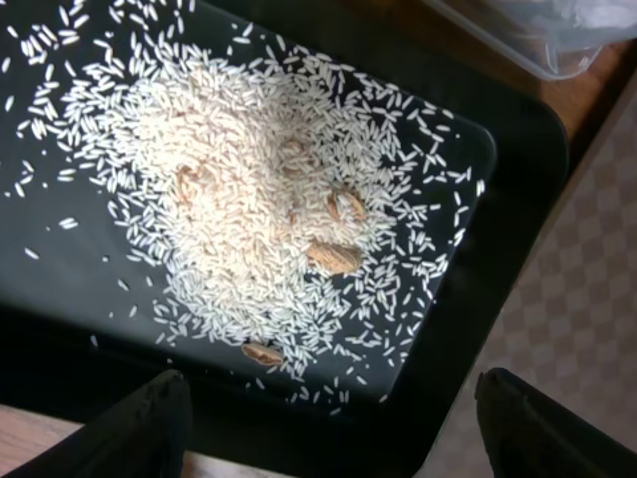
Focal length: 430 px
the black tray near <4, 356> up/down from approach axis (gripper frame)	2.1 in down
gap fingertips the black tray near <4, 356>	6.5 in
